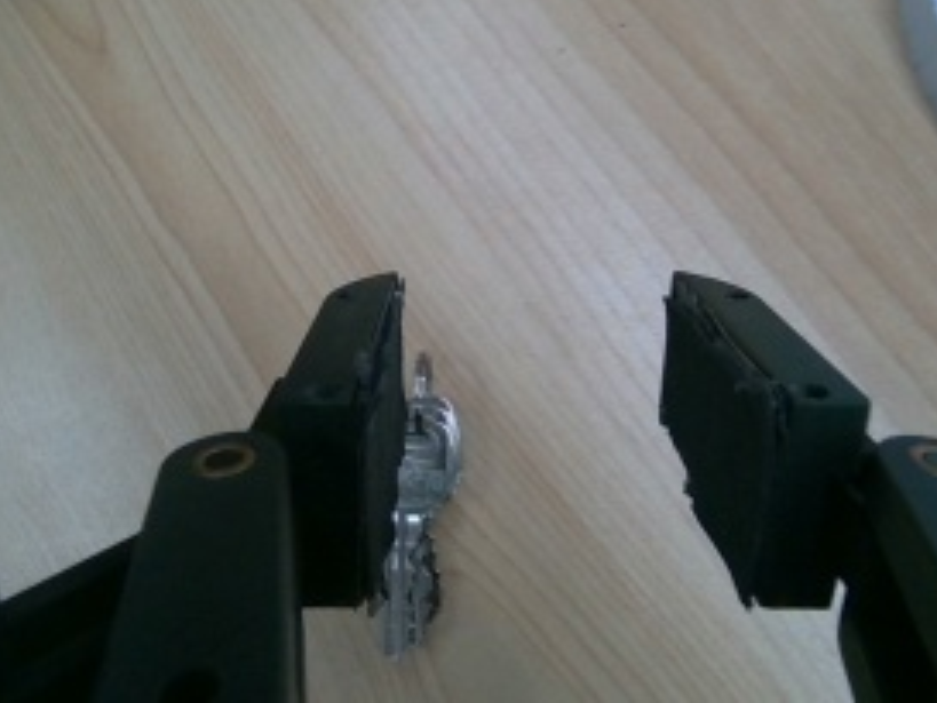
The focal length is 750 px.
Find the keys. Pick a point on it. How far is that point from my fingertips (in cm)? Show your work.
Where the fingertips would meet: at (531, 334), depth ~ 11.2 cm
Keys: at (420, 505), depth ~ 17.4 cm
Forward = object depth - fingertip depth = 17.4 - 11.2 = 6.2 cm
Right of the fingertips ~ -2.1 cm
Down from the fingertips ~ 4.4 cm
Distance = sqrt(forward**2 + right**2 + down**2) = sqrt(6.2**2 + (-2.1)**2 + 4.4**2) = 7.9 cm
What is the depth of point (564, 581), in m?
0.17
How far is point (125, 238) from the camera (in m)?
0.20
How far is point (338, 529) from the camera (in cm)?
7.5
